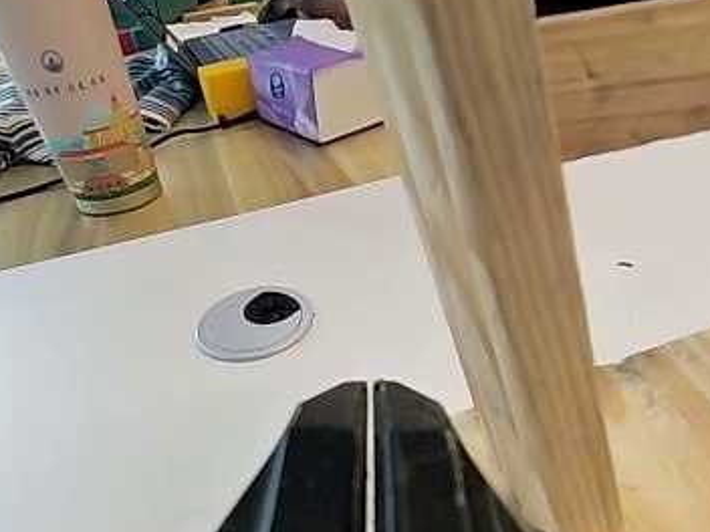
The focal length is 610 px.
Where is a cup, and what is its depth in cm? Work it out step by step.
Location: (63, 51)
Opposite edges: (13, 74), (120, 44)
Size in pixels = sqrt((120 - 13)^2 + (74 - 44)^2) = 111 px
Real size: about 7.2 cm
Depth = focal length * real size / size in pixels = 610 * 7.2 / 111 = 39.6 cm
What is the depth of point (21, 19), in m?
0.38
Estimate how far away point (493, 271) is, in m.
0.11
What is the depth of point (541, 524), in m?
0.15
